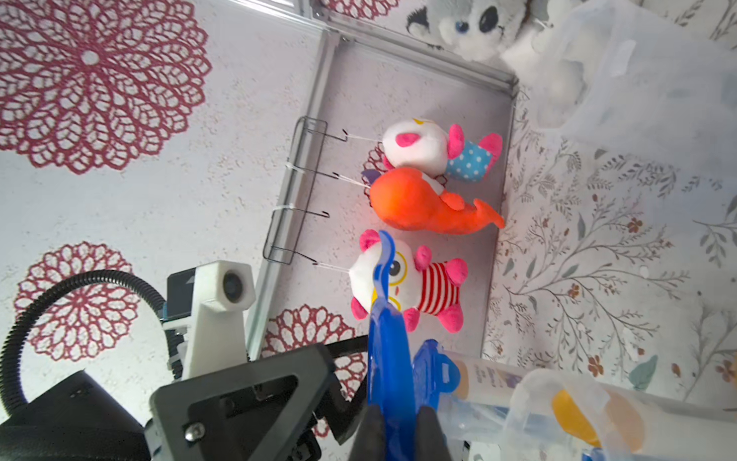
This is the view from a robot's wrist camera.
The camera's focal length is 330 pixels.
i need the depth for pixel (x=562, y=29)
Answer in a sentence.
Answer: Its depth is about 217 millimeters.
So is pixel (x=340, y=125) further from the camera than 1000 millimeters, would you say?
Answer: No.
Checking: how far is pixel (x=649, y=133) from my camera right now? Tell me briefly.
Answer: Roughly 184 millimeters from the viewpoint.
Pixel (x=235, y=199) — depth? Tell me briefly.
Answer: 613 millimeters or so.
